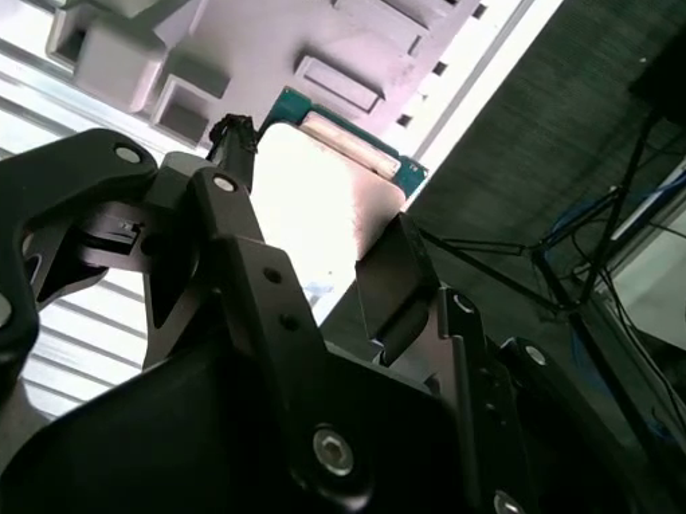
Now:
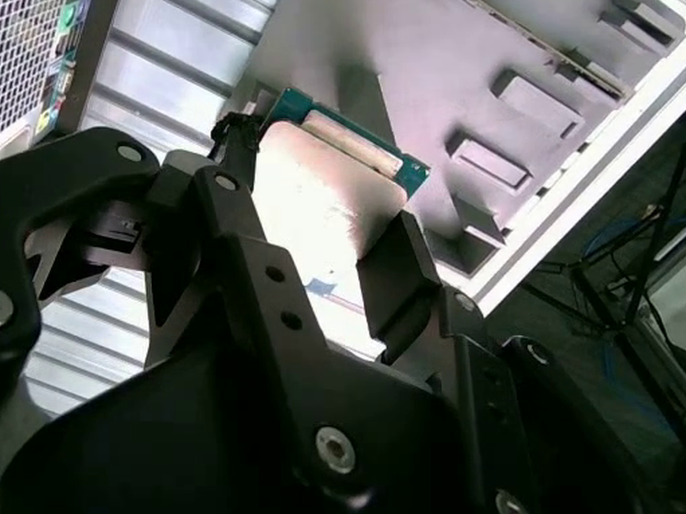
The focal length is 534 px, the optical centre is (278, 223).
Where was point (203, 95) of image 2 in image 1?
[31, 13]
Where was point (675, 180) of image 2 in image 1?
[634, 159]
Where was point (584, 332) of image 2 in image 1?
[551, 318]
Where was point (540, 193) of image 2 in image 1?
[402, 122]
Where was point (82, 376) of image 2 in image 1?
out of view
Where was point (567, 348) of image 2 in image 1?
[535, 335]
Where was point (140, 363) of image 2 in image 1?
hidden
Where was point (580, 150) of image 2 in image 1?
[437, 72]
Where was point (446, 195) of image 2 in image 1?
hidden
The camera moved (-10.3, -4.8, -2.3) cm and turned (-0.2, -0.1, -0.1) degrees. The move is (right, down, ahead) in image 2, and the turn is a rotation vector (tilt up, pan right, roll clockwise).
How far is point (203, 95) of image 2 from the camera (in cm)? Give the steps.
In image 1: (31, 13)
Lens distortion: small
Without the rotation = (31, 13) rotated by (0.2, 0.1, 0.1) degrees = (32, 11)
Disparity in x = 32 - 203 = -171 px
Pixels from centre = 32 - 278 = -246 px
Depth = (focal length · move right - pixels from centre · move ahead) / disparity = (534 · (-10.3) - (-246) · (-2.3)) / (-171) = (-5500.2 - 565.8) / (-171) = -6066 / (-171) = 35.5 cm
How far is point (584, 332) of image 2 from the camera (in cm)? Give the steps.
In image 1: (551, 318)
Lens distortion: small
Without the rotation = (551, 318) rotated by (0.2, 0.1, 0.1) degrees = (552, 317)
Disparity in x = 552 - 584 = -32 px
Pixels from centre = 552 - 278 = 274 px
Depth = (focal length · move right - pixels from centre · move ahead) / disparity = (534 · (-10.3) - 274 · (-2.3)) / (-32) = (-5500.2 - (-630.2)) / (-32) = -4870 / (-32) = 152.2 cm
